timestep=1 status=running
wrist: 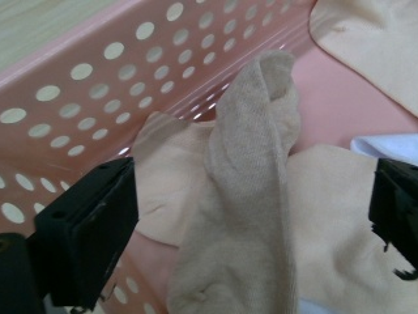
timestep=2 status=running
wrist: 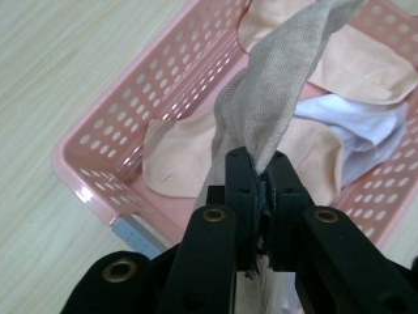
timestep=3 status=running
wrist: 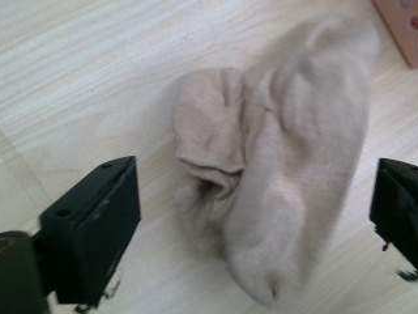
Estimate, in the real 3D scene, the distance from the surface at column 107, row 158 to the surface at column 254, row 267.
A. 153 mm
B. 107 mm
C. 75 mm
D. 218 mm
B
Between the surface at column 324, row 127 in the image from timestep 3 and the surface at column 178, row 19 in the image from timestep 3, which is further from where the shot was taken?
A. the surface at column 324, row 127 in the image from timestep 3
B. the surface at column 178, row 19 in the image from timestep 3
B
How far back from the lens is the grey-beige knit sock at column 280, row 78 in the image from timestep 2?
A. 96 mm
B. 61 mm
A
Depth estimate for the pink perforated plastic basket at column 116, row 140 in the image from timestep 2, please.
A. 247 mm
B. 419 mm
A
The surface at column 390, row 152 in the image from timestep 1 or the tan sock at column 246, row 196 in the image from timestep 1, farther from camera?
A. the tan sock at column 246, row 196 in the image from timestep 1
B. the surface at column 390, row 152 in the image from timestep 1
B
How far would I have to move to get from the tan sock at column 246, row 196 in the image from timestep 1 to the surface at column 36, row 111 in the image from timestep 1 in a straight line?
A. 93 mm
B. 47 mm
A
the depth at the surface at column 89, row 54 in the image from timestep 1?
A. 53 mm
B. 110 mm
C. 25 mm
B
